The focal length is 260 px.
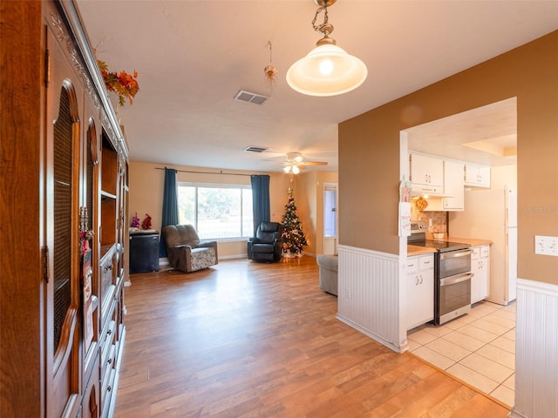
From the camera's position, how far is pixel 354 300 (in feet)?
9.89

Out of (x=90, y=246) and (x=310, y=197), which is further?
(x=310, y=197)

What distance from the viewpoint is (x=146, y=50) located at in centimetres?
172

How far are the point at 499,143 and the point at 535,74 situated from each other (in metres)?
2.37

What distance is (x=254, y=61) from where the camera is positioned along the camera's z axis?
1.85m

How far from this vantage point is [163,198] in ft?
20.2

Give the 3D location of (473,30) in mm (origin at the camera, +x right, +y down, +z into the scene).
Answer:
(1149, -1057, 1528)

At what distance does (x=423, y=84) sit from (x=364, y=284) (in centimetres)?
203

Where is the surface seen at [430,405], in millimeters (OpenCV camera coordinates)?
(1078, 1401, 1847)

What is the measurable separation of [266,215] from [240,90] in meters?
5.13

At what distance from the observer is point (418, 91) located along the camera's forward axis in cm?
229

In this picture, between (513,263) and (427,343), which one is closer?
(427,343)

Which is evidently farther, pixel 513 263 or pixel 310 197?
pixel 310 197

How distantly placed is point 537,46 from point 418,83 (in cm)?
71

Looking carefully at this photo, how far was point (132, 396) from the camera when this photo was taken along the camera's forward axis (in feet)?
6.25

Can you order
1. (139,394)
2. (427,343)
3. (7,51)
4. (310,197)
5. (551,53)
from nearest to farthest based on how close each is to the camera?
(7,51), (551,53), (139,394), (427,343), (310,197)

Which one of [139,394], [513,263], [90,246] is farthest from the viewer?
[513,263]

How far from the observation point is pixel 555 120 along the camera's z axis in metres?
1.54

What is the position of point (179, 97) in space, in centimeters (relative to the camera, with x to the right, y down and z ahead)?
(-93, -105, 242)

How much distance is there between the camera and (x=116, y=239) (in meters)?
2.08

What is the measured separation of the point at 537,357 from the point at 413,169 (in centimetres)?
224

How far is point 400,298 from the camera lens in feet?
8.20

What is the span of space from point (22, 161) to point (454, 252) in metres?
3.81
